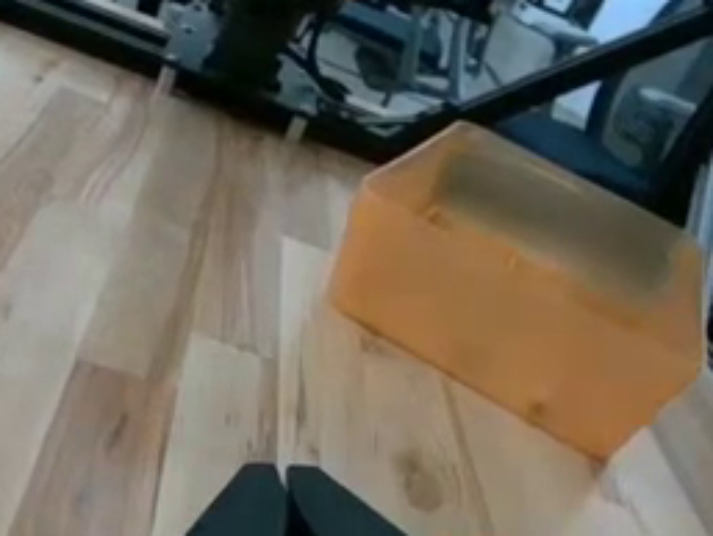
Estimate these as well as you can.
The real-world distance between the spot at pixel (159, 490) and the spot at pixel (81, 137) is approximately 30.1 centimetres.
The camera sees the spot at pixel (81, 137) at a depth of 53.8 centimetres.
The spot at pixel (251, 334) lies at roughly 42.2 centimetres from the camera.
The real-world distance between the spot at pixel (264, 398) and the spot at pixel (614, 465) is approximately 19.7 centimetres.
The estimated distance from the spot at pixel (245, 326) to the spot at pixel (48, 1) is 42.9 centimetres.
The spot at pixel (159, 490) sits 30.0 centimetres from the camera.
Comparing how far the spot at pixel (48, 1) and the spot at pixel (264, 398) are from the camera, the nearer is the spot at pixel (264, 398).
